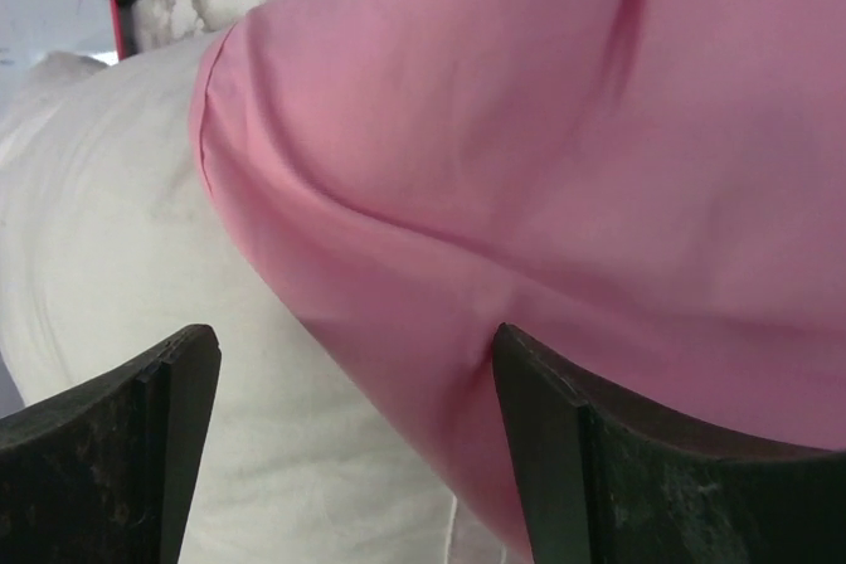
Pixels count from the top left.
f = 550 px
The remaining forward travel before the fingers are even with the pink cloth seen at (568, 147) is 46 mm.
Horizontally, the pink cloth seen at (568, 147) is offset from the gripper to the right.
